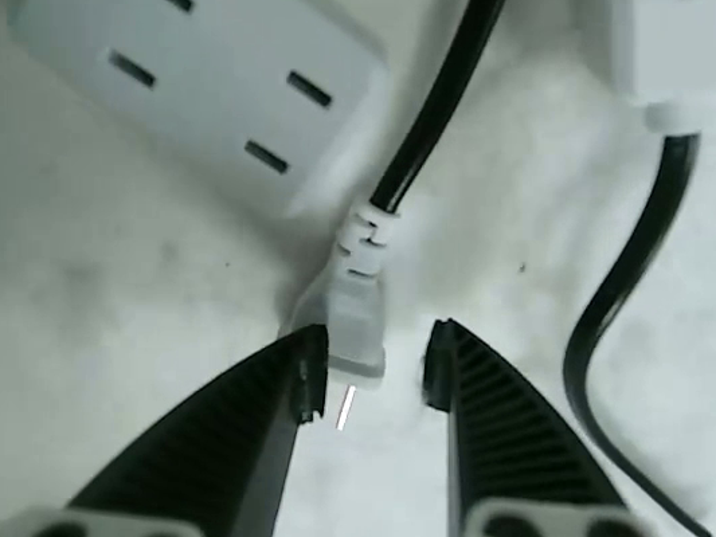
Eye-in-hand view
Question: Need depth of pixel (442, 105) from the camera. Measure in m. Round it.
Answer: In this image, the depth of pixel (442, 105) is roughly 0.10m.

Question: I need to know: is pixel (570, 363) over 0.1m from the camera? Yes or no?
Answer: yes

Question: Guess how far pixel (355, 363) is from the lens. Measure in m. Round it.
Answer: The depth at pixel (355, 363) is 0.12m.

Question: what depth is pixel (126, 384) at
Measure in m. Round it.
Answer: Relative to the camera, pixel (126, 384) sits at a depth of 0.14m.

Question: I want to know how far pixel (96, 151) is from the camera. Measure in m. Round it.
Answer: Pixel (96, 151) appears at a camera distance of 0.11m.

